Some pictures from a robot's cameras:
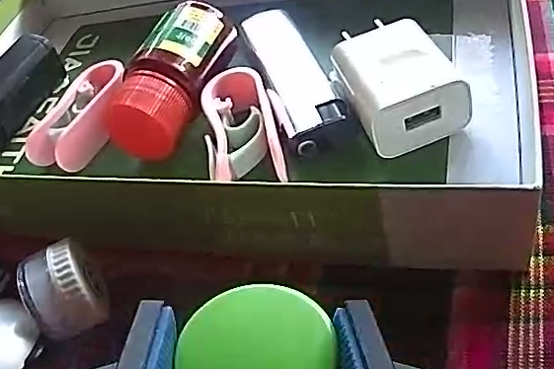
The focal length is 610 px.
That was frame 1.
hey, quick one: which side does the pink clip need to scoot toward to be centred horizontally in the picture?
right
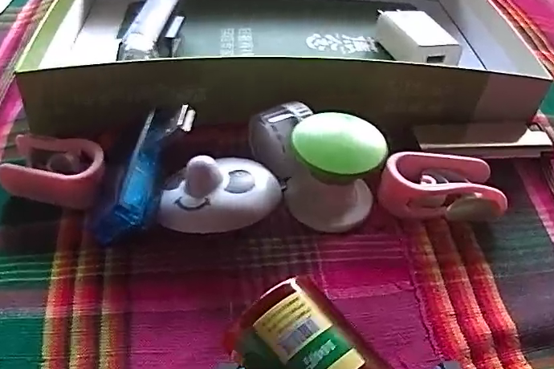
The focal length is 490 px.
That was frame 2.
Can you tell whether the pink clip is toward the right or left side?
right
